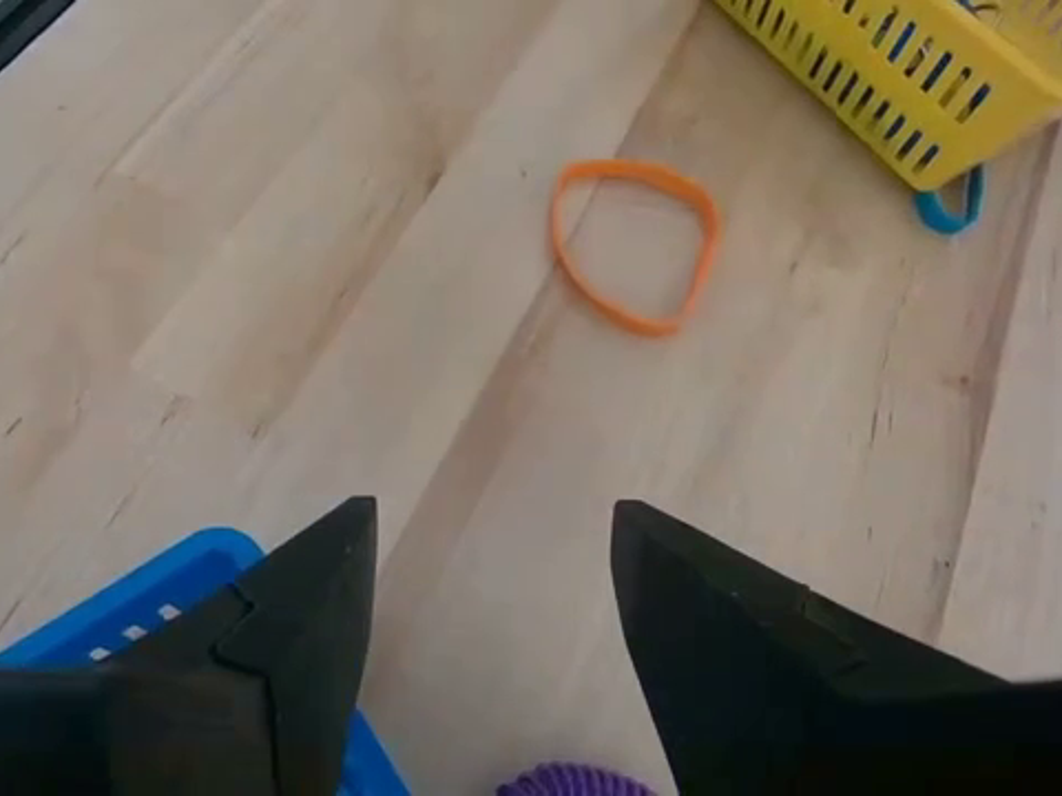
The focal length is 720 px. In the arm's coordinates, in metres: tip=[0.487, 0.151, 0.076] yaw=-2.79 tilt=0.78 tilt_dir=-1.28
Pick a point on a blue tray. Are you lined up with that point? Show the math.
Blue tray: pixel (198, 564)
Where the gripper would land if lowered vertically: (463, 603)
Gap right in the image ≈ -0.054 m
Gap up in the image ≈ -0.002 m
Image right, in the arm's axes = (cos(yaw), sin(yaw)) = (cos(-2.79), sin(-2.79)) = (-0.939, -0.344)
Image up, in the arm's axes = (-sin(yaw), cos(yaw)) = (0.344, -0.939)
Move = gap right · image right + gap up · image up = -0.054 · (-0.939, -0.344) + (-0.002) · (0.344, -0.939) = (0.050, 0.020) m
Target = tip + move = (0.487, 0.151) + (0.050, 0.020) = (0.537, 0.171) m
Distance to move = √(0.050² + 0.020²) = 0.054 m
Lined up (within 0.02 m)? 0.054 ≥ 0.02, so no
